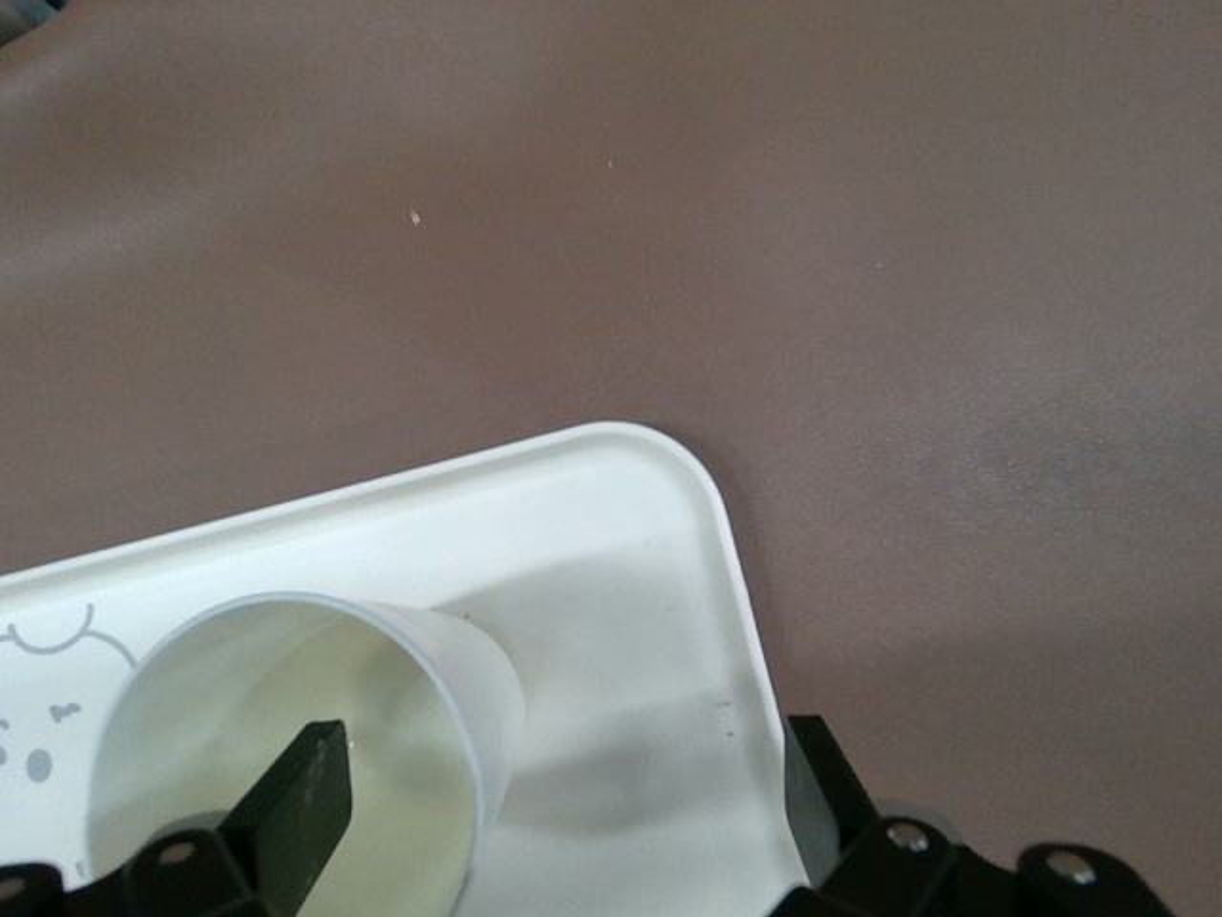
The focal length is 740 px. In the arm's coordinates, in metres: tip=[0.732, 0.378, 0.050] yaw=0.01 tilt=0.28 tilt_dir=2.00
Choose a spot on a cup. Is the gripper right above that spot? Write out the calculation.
Cup: at (440, 763)
Where the gripper would land: (595, 695)
Gap right in the image: about -0.044 m
Gap up in the image: about -0.019 m
Image right, in the arm's axes = (cos(yaw), sin(yaw)) = (cos(0.01), sin(0.01)) = (1.000, 0.010)
Image up, in the arm's axes = (-sin(yaw), cos(yaw)) = (-0.010, 1.000)
Move = gap right * image right + gap up * image up = -0.044 * (1.000, 0.010) + (-0.019) * (-0.010, 1.000) = (-0.044, -0.019) m
Goal = tip + move = (0.732, 0.378) + (-0.044, -0.019) = (0.688, 0.359) m
Length of the move = sqrt((-0.044)^2 + (-0.019)^2) = 0.048 m
Lined up (within 0.02 m)? 0.048 >= 0.02, so no
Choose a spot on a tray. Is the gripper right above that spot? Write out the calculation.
Tray: at (583, 543)
Where the gripper would land: (595, 695)
Gap right in the image: about -0.003 m
Gap up in the image: about 0.043 m
Image right, in the arm's axes = (cos(yaw), sin(yaw)) = (cos(0.01), sin(0.01)) = (1.000, 0.010)
Image up, in the arm's axes = (-sin(yaw), cos(yaw)) = (-0.010, 1.000)
Move = gap right * image right + gap up * image up = -0.003 * (1.000, 0.010) + 0.043 * (-0.010, 1.000) = (-0.003, 0.043) m
Goal = tip + move = (0.732, 0.378) + (-0.003, 0.043) = (0.729, 0.421) m
Length of the move = sqrt((-0.003)^2 + 0.043^2) = 0.043 m
Lined up (within 0.02 m)? 0.043 >= 0.02, so no
